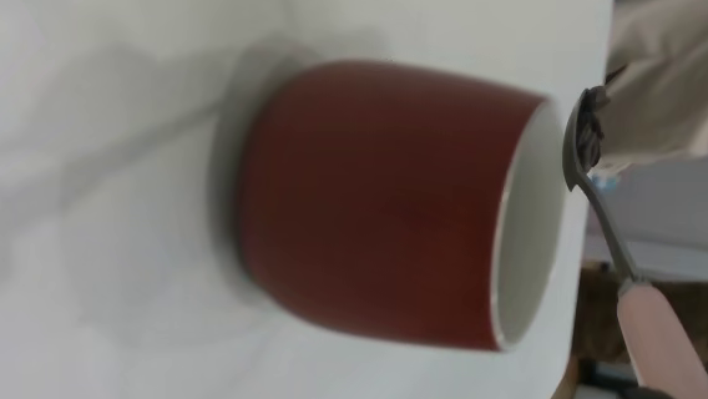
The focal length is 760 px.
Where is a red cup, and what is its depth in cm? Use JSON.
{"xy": [400, 211], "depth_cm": 21.7}
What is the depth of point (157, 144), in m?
0.216
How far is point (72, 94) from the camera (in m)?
0.187
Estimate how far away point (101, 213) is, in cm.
20.2
